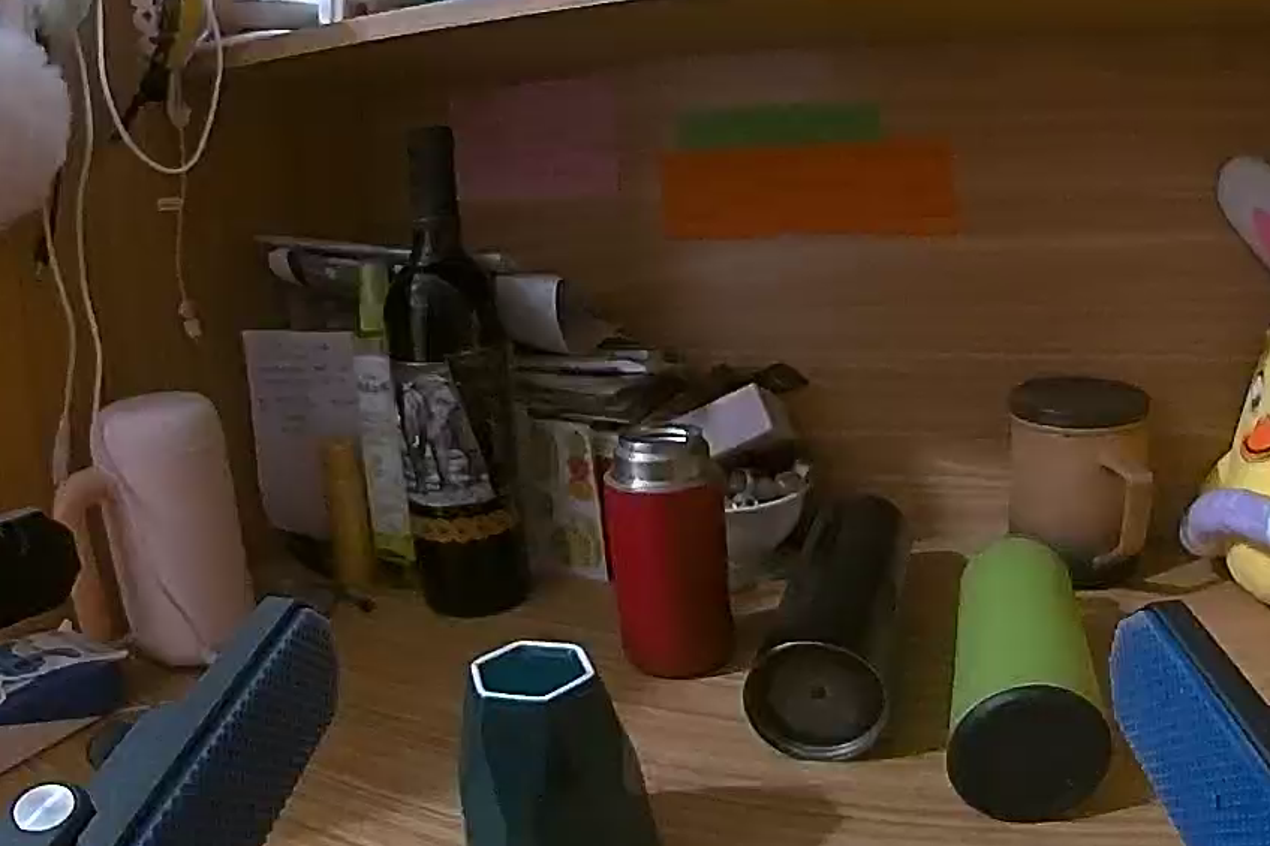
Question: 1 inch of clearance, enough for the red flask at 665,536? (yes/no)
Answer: no

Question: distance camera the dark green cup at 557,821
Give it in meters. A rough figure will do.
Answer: 0.28 meters

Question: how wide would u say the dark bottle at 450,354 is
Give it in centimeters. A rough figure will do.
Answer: 7 centimeters

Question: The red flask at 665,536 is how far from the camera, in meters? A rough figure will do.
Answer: 0.45 meters

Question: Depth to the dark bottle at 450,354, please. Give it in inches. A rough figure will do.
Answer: 20 inches

